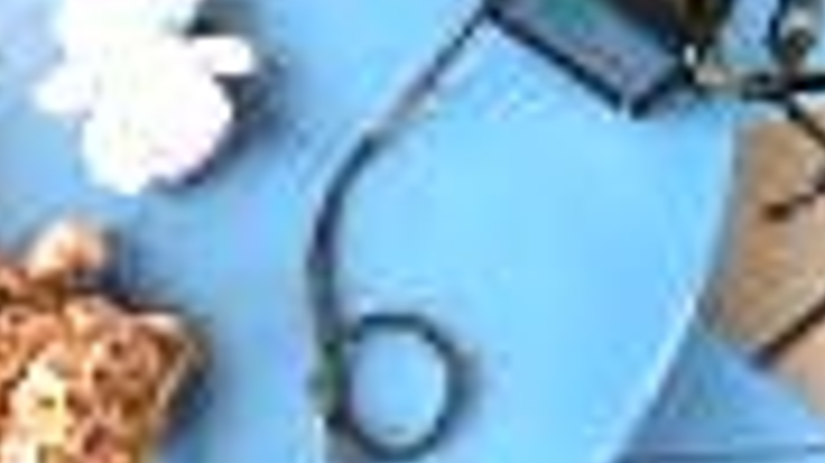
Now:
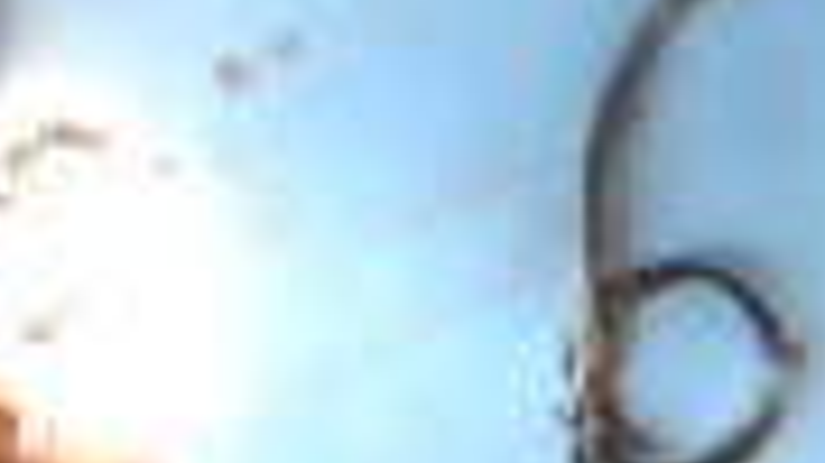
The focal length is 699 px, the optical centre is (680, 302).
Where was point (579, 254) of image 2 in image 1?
[319, 324]
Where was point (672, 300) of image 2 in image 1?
[376, 341]
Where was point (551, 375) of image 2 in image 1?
[313, 404]
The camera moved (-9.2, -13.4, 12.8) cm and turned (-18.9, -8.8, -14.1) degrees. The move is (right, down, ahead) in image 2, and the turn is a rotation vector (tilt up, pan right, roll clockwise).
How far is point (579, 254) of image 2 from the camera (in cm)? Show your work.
Match in image 1: (319, 324)
Lens distortion: too large to triangulate
Estimated depth: about 23.8 cm
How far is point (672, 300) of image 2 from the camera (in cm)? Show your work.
Match in image 1: (376, 341)
Lens distortion: too large to triangulate
Estimated depth: about 25.8 cm
